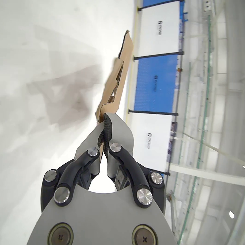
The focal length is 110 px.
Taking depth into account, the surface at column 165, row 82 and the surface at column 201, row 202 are 5.26 meters apart.
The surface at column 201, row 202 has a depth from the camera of 4.79 meters.
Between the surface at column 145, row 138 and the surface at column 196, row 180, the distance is 3.65 meters.
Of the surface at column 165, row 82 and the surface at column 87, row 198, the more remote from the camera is the surface at column 165, row 82.
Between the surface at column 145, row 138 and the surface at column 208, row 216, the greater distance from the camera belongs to the surface at column 208, row 216.
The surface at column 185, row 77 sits 4.25 meters from the camera.
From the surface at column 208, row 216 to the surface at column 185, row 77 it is 5.74 meters.
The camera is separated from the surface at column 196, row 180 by 4.85 meters.
